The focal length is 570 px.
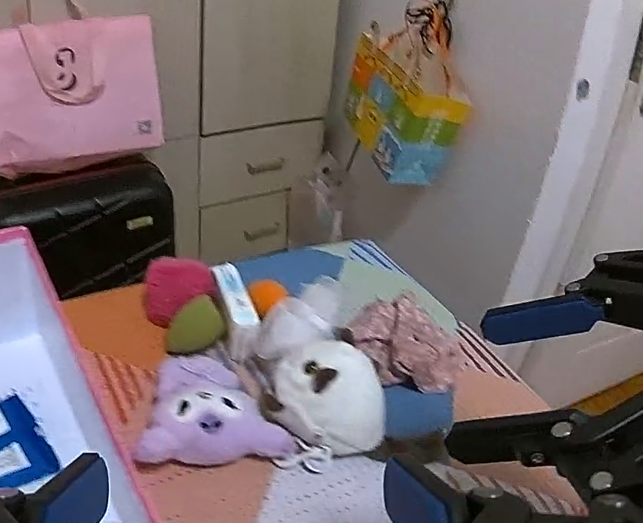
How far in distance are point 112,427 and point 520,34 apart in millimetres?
896

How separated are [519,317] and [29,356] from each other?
37.7cm

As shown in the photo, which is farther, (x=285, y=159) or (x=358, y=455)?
(x=285, y=159)

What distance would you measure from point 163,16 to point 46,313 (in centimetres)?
86.7

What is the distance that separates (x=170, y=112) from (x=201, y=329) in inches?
33.10

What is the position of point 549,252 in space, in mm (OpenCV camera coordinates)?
(429, -26, 1016)

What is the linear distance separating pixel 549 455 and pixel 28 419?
34.3cm

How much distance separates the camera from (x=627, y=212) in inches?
40.28

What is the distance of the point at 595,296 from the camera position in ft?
0.780

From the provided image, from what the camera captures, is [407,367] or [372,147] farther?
[372,147]

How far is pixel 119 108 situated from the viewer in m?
0.955

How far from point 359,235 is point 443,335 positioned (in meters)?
0.977

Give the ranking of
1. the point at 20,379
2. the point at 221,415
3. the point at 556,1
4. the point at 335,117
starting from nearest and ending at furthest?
the point at 221,415
the point at 20,379
the point at 556,1
the point at 335,117

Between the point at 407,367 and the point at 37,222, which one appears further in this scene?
the point at 37,222

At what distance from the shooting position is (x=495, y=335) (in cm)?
25.9

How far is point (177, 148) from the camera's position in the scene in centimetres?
123.6

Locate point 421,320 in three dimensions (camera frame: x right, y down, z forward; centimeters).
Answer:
(8.8, 5.0, 49.6)

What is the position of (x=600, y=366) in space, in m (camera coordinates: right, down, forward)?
(0.742, 0.252, 1.365)

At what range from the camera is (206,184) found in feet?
4.372

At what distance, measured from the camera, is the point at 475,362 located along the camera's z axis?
516mm

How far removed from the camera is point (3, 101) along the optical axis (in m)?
0.847

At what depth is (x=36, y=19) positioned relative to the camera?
2.942 feet

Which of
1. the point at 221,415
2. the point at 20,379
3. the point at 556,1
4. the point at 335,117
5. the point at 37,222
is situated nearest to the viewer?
the point at 221,415
